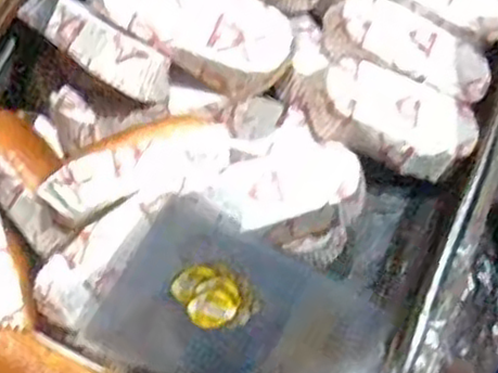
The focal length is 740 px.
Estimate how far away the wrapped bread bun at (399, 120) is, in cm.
58.9
